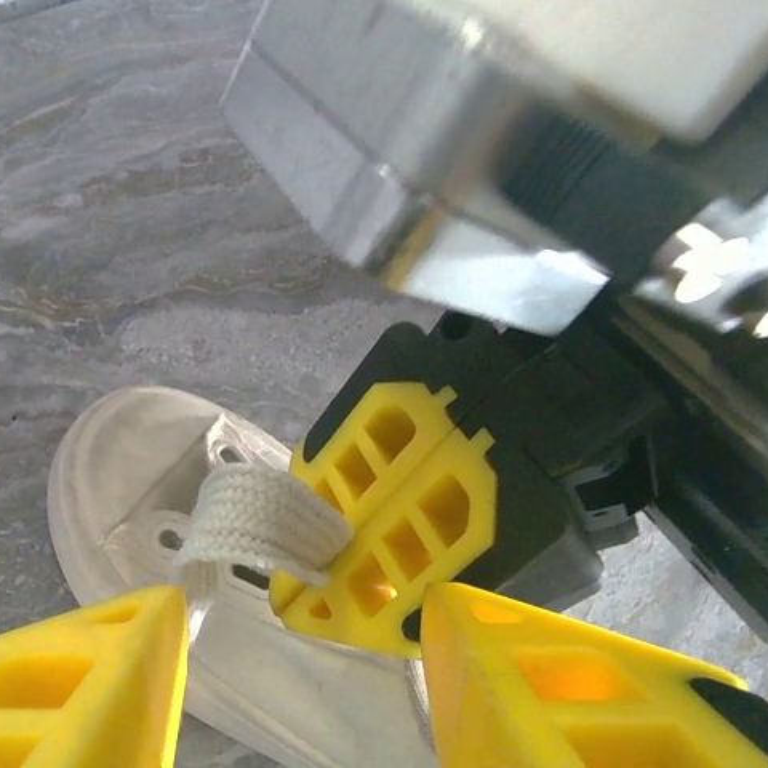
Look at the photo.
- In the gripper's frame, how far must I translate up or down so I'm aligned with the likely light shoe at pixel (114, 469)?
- 5.8 centimetres down
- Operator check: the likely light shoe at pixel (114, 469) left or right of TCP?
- left
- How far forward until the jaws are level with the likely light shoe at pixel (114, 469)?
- 12.8 centimetres
